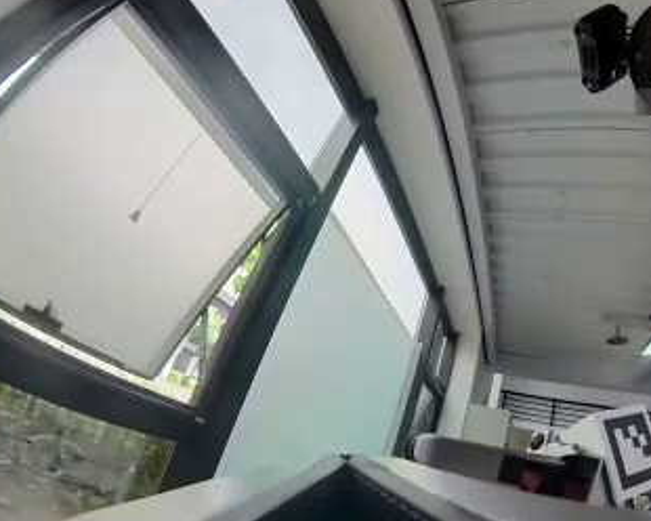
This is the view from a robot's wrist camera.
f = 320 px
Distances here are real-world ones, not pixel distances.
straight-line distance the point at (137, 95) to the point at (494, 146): 6.0 feet
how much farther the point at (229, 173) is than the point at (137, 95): 0.8 feet
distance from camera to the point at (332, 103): 4.8 feet
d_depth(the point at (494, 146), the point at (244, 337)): 2.9 feet
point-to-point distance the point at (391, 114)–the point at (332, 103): 1.0 feet
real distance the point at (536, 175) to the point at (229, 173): 5.9 feet
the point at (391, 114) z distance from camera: 5.1 feet
